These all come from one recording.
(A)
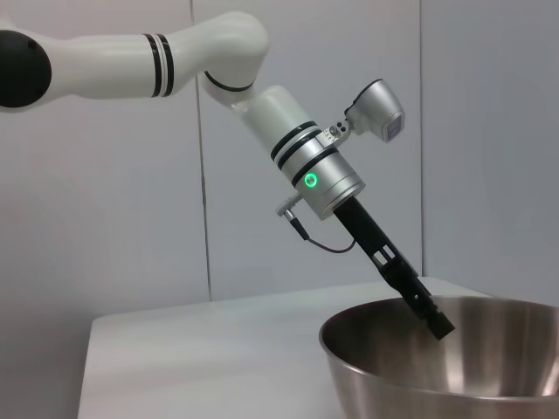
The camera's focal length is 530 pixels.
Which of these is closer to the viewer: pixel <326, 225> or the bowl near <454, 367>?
The bowl near <454, 367>.
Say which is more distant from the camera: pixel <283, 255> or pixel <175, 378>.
Pixel <283, 255>.
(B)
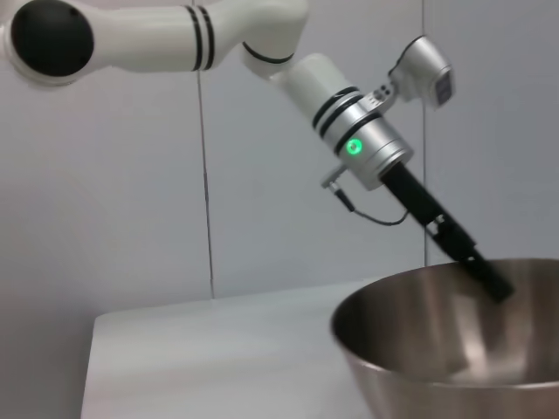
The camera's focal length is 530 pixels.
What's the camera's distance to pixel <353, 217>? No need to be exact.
97 centimeters.
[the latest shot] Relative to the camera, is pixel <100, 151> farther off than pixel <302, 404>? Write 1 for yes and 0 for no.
1
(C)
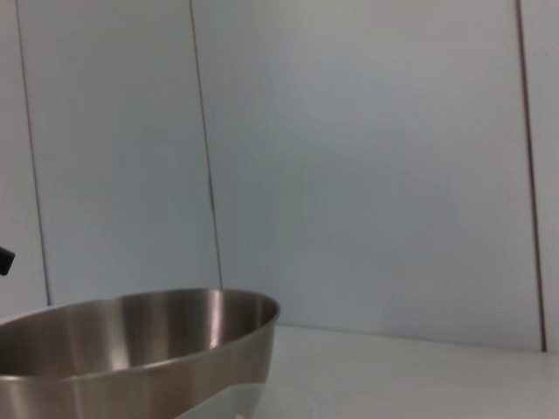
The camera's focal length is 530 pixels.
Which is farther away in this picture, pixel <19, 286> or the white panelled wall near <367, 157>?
Pixel <19, 286>.
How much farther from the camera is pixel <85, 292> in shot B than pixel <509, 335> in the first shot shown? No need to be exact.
38 centimeters.
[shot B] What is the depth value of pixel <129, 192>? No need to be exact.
87 centimeters.
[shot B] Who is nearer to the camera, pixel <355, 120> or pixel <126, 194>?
Pixel <355, 120>.
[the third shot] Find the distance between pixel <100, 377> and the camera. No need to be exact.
30 centimeters.
